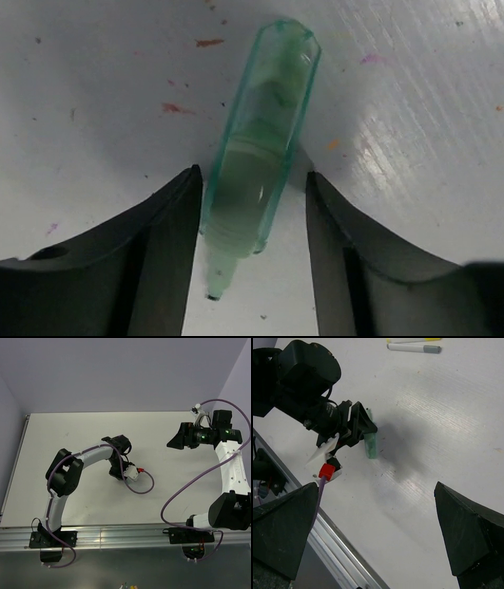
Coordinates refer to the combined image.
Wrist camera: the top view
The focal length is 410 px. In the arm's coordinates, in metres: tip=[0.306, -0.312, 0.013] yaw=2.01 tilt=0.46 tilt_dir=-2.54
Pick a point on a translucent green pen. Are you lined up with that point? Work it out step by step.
Translucent green pen: pixel (256, 140)
Where the gripper would land: (254, 180)
Gap right in the image ≈ 0.003 m
Gap up in the image ≈ 0.022 m
Image right, in the arm's axes = (cos(yaw), sin(yaw)) = (cos(2.01), sin(2.01)) = (-0.425, 0.905)
Image up, in the arm's axes = (-sin(yaw), cos(yaw)) = (-0.905, -0.425)
Move = gap right × image right + gap up × image up = 0.003 × (-0.425, 0.905) + 0.022 × (-0.905, -0.425) = (-0.021, -0.007) m
Target = tip + move = (0.306, -0.312) + (-0.021, -0.007) = (0.285, -0.319) m
Length of the move = √((-0.021)² + (-0.007)²) = 0.022 m
Lined up (within 0.02 m)? 0.022 ≥ 0.02, so no
